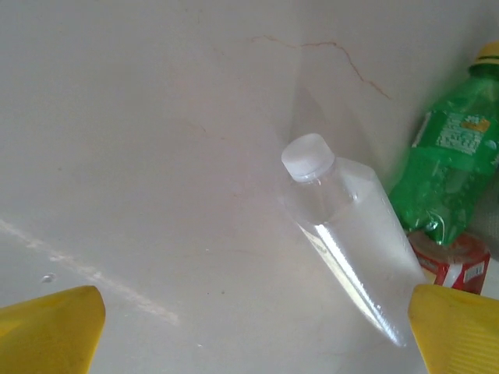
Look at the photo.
> Suppose the white cap at (x=307, y=157) gets towed away from the yellow cap at (x=487, y=54). Which side of the white cap at (x=307, y=157) is at the front, right or left?
left
> If the white cap at (x=307, y=157) and the green bottle at (x=451, y=167) got mixed up and traded places, where would the white cap at (x=307, y=157) sit relative to the green bottle at (x=451, y=167) afterward, left or right?
right
> If the image centre were the origin and the x-axis pointed left, would the yellow cap at (x=487, y=54)'s x value be positive or negative?
negative
> Viewed upside down, would the yellow cap at (x=487, y=54) look lower in the photo than the white cap at (x=307, y=157)?
yes
